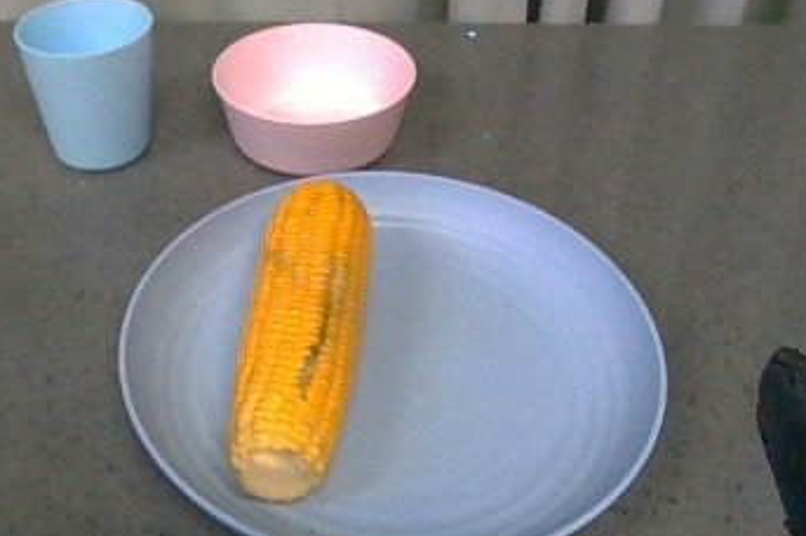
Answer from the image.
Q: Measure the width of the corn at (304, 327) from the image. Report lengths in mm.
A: Something like 45 mm.
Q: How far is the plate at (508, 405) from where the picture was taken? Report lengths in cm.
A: 39.2 cm, roughly.
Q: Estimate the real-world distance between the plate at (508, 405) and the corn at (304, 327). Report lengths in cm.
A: roughly 9.6 cm
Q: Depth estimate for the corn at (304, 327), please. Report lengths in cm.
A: Roughly 36.9 cm from the viewpoint.
